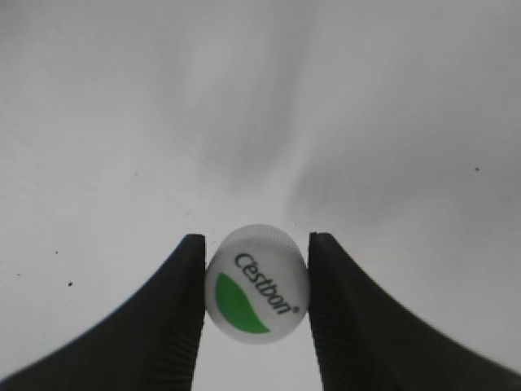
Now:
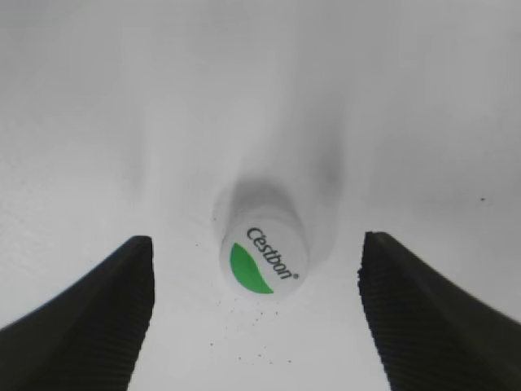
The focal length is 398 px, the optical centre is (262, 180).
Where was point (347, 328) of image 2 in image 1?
hidden
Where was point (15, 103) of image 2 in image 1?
[41, 32]
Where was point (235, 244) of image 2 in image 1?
moved
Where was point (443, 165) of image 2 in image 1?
[449, 145]
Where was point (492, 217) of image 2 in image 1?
[484, 198]
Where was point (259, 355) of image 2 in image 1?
hidden
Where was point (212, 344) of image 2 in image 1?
hidden
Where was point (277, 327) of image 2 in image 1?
hidden
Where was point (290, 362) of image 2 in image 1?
hidden
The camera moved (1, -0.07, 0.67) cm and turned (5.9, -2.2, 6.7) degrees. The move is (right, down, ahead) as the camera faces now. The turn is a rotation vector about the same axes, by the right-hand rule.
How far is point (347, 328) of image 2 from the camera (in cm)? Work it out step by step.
Same point in image 1: hidden, so can't triangulate
Depth by eye ≈ 14.4 cm
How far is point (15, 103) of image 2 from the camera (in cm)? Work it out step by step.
Same point in image 1: (41, 32)
Lens distortion: small
Without the rotation = (41, 32) rotated by (-5.9, 2.2, -6.7) degrees = (54, 104)
Shift in x = 54 − 15 = 39 px
Pixels from centre = 54 − 262 = -208 px
Depth = (focal length × move right − pixels from centre × move ahead) / shift = (398 × 1 − (-208) × 0.67) / 39 = (398 − (-139.36)) / 39 = 537.36 / 39 = 13.8 cm
